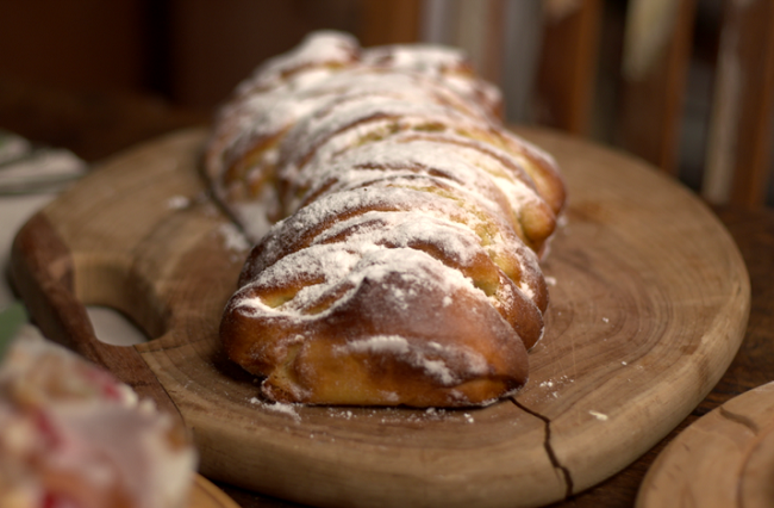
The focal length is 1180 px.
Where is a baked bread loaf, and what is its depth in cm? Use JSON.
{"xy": [382, 229], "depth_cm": 55.2}
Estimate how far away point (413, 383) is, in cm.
51.8
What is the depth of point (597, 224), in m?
0.75
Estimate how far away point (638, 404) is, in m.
0.53
